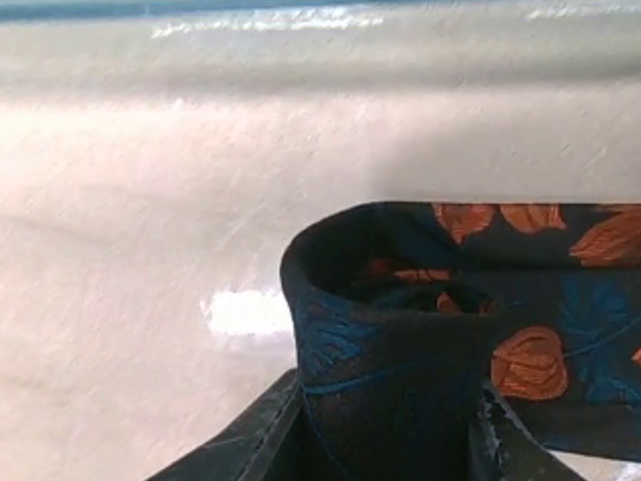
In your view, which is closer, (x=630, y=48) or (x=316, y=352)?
(x=316, y=352)

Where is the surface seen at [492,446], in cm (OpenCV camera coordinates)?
(2.3, 2.8, 10.3)

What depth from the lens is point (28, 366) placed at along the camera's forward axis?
22.0 centimetres

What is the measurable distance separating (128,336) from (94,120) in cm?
5.5

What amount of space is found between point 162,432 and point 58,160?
2.94 inches

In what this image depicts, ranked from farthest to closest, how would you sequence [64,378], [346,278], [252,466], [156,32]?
1. [64,378]
2. [156,32]
3. [346,278]
4. [252,466]

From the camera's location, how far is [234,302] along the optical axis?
0.20m

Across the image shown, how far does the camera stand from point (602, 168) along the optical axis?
6.72 inches

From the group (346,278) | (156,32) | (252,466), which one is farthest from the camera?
(156,32)

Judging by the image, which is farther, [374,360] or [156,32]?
[156,32]

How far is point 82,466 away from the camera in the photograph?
0.22 meters

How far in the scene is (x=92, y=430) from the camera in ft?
0.72

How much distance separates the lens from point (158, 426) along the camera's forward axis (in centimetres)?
21.3

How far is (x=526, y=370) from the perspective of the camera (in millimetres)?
173

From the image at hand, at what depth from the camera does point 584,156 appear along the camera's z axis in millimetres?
171

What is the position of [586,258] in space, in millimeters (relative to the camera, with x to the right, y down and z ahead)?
(59, 4, 168)

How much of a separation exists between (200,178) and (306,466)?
9.4 centimetres

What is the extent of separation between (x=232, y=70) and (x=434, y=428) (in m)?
0.11

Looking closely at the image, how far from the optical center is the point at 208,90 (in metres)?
0.19

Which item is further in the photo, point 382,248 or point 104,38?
point 104,38

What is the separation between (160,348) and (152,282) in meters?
0.02

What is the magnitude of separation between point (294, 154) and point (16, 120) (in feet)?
0.23

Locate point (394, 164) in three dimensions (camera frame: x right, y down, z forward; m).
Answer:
(0.018, -0.018, 0.183)
